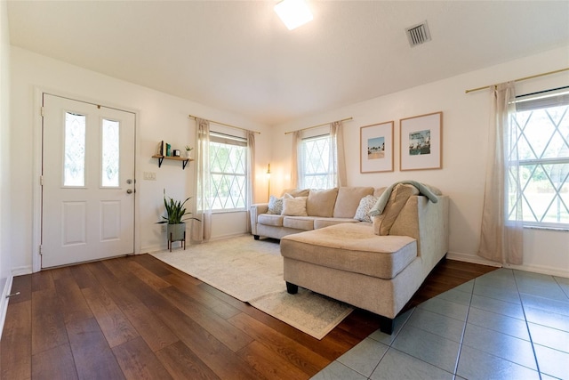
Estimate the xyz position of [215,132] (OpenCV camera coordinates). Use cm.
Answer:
(-129, -108, 416)

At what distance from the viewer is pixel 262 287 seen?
6.72ft

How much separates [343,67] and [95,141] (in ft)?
10.8

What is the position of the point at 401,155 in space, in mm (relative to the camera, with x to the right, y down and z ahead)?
(1788, -530, 3398)

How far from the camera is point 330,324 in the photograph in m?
1.47

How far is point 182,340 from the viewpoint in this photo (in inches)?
52.0

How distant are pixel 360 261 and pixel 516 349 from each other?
0.94 metres

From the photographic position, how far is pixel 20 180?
94.5 inches

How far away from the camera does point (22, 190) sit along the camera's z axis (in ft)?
7.92

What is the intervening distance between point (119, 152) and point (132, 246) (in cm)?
131

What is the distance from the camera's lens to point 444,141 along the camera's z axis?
304 cm

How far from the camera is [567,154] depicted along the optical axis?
2.37 meters

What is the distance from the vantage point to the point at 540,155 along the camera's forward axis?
2.50m

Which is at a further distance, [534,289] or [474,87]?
[474,87]

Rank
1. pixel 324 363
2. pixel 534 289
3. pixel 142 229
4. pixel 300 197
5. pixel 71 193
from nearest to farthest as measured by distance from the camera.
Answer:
pixel 324 363 → pixel 534 289 → pixel 71 193 → pixel 142 229 → pixel 300 197

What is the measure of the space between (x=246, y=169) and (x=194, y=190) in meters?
1.21

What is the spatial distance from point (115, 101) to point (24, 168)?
1.26 m

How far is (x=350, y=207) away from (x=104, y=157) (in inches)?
139

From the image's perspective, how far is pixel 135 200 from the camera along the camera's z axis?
320 cm

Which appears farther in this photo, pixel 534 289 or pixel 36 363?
pixel 534 289

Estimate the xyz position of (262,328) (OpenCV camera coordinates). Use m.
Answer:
(-0.14, 0.90, 1.43)

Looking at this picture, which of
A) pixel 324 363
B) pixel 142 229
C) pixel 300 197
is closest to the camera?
pixel 324 363
